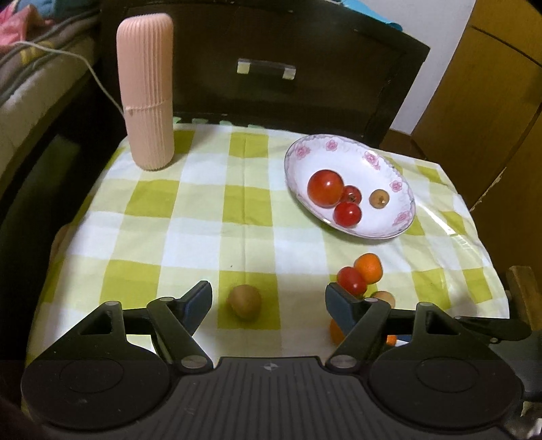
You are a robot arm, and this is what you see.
**Question:** If the image is rotated 180 degrees, which side of the orange citrus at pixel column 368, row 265 does the small brown fruit at pixel column 243, row 298 end up on: right or left?
**Answer:** right

**Question:** At the same range, which of the small brown fruit at pixel column 243, row 298 or the flowered plate at pixel column 362, row 168 would return more points to a depth camera?
**Answer:** the flowered plate

**Question:** Which direction, as seen by the camera, would carry the small brown fruit at pixel column 243, row 298 away from the orange citrus rather than toward it: left or right?
**Answer:** left

**Question:** Should the operator aim the camera further right or left to push the brown round fruit at pixel column 379, row 197 out of the frame sooner?
**Answer:** left

**Question:** If someone denied that the brown round fruit at pixel column 379, row 197 is farther from the camera than the small brown fruit at pixel column 243, row 298, would they be right or wrong?
**Answer:** wrong

**Question:** For someone being photographed and looking back at this camera, is the flowered plate at pixel column 362, row 168 on their right or left?
**Answer:** left

